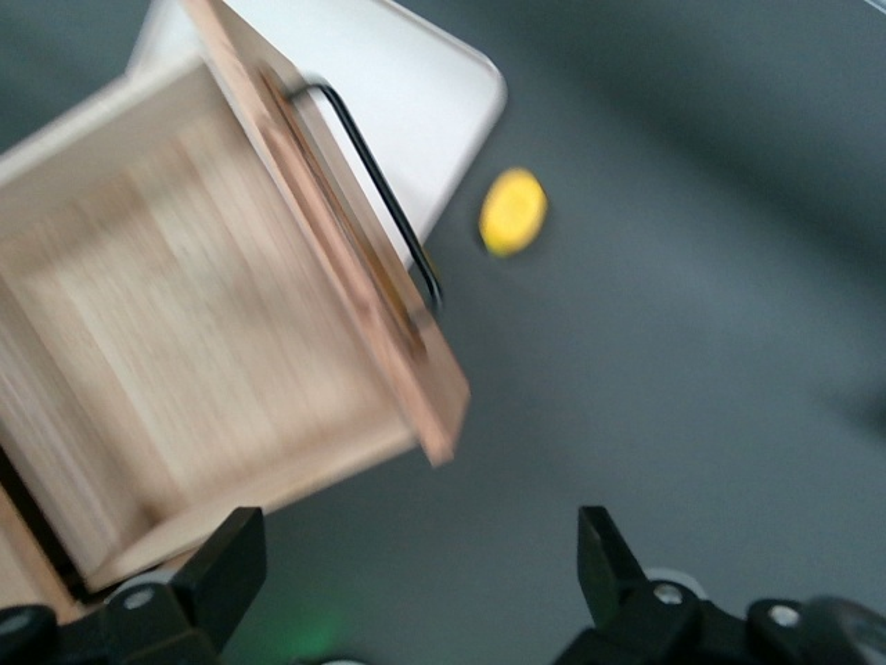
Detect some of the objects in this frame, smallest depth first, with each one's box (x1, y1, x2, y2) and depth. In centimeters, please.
wooden drawer: [0, 0, 468, 590]; 37.0 cm
yellow lemon: [479, 168, 547, 258]; 54.2 cm
white tray: [129, 0, 505, 240]; 56.4 cm

